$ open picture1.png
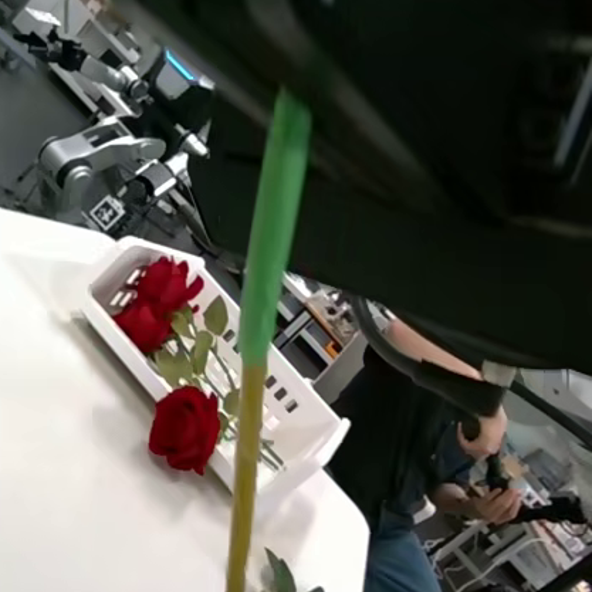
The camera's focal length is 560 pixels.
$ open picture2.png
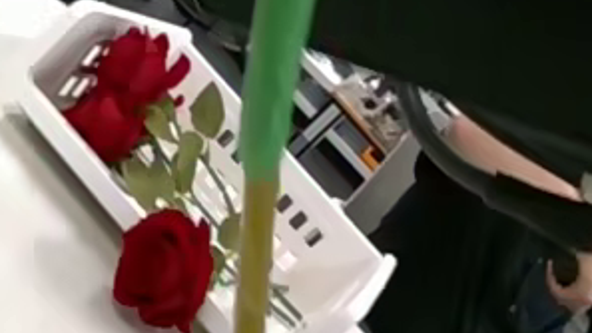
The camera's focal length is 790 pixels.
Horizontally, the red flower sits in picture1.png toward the left.
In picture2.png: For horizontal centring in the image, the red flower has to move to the right.
